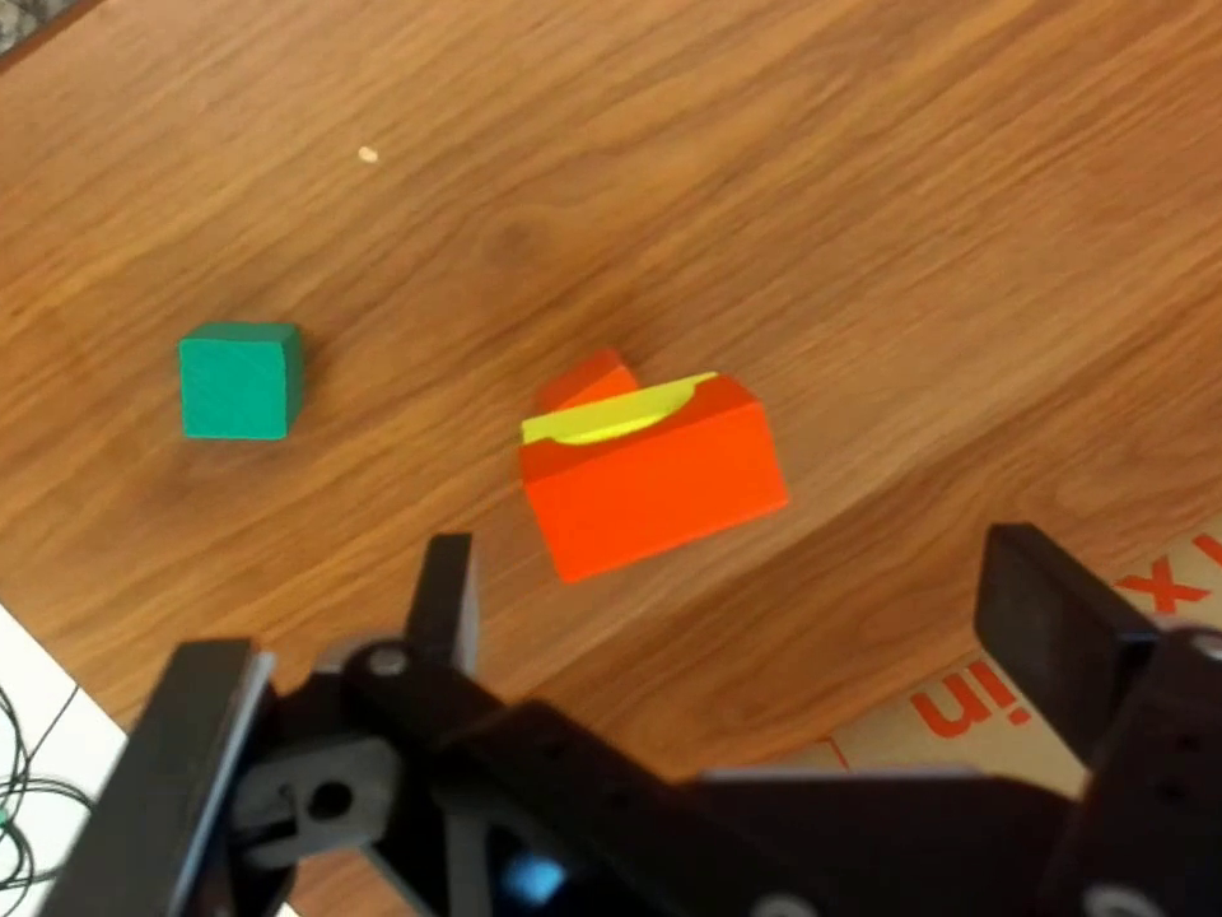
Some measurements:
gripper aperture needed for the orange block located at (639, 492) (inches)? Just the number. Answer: 1.2
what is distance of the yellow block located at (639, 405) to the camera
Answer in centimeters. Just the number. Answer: 25.7
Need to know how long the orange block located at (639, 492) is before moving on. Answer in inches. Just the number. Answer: 2.3
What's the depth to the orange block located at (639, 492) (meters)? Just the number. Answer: 0.222
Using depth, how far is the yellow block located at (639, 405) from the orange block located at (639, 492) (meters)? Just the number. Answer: 0.042
